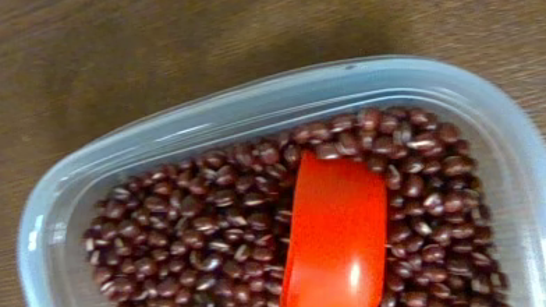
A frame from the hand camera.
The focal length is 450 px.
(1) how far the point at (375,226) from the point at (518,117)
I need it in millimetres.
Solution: Straight line: 48mm.
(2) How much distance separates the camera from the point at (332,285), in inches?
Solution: Estimated at 5.0in.
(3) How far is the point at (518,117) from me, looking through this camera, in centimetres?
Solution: The camera is 10.9cm from the point at (518,117).
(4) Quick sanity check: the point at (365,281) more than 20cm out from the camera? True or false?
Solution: False.
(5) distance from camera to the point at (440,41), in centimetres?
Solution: I'd say 17.9cm.
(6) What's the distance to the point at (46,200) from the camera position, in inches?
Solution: Maybe 5.6in.
